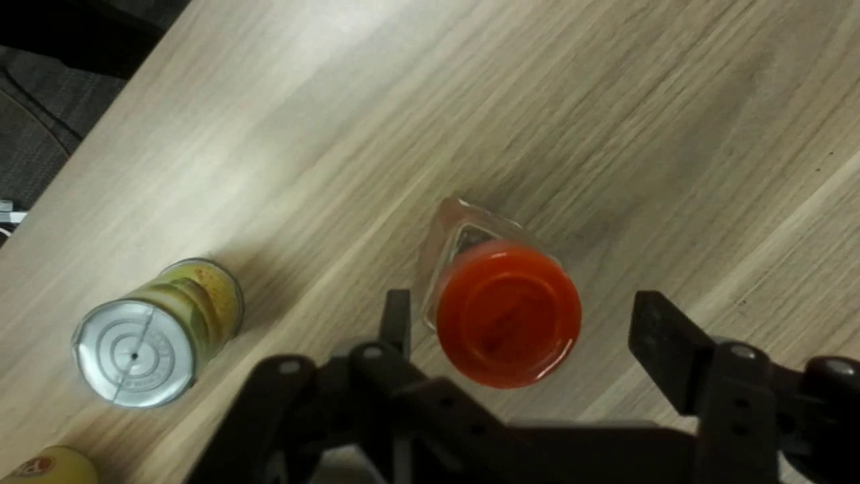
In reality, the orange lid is 4 cm wide.
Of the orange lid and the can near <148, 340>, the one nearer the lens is the orange lid.
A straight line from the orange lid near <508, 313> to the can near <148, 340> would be 14 cm long.
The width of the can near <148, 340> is 4 cm.
